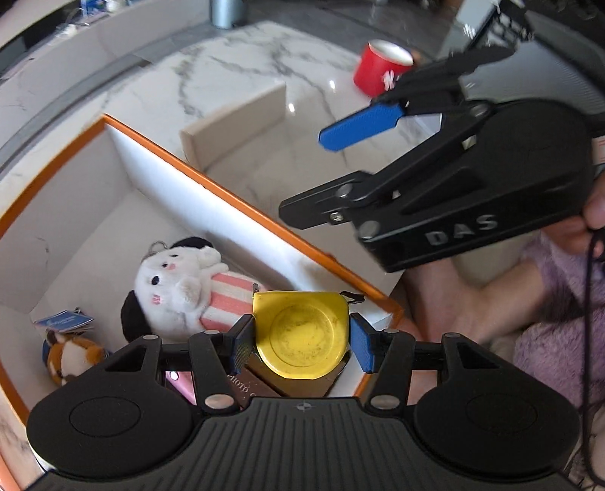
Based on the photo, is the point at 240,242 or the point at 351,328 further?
the point at 240,242

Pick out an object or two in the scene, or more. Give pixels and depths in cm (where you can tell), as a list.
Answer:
- marble tabletop (235,79): 40.3 cm
- blue tag (64,321)
- orange-rimmed cardboard box (226,196): 17.0 cm

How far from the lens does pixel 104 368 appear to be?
0.207 ft

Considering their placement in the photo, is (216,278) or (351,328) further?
(216,278)

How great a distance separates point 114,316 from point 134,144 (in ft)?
0.53

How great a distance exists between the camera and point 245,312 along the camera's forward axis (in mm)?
188

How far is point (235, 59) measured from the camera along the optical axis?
0.43 m

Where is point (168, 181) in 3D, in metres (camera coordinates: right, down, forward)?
(-0.110, -0.056, 0.207)

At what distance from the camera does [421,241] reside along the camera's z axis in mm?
76

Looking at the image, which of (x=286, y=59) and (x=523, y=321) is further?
(x=286, y=59)

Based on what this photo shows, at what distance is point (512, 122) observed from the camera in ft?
0.21

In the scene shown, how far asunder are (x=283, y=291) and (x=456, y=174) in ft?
0.31

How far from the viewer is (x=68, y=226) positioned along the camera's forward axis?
0.21m

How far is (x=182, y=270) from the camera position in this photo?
7.39 inches

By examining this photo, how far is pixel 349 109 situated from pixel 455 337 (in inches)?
16.00

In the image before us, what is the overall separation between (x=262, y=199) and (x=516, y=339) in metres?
0.38

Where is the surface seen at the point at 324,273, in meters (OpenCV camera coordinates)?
(0.013, 0.014, 0.169)

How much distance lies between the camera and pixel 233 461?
41 mm
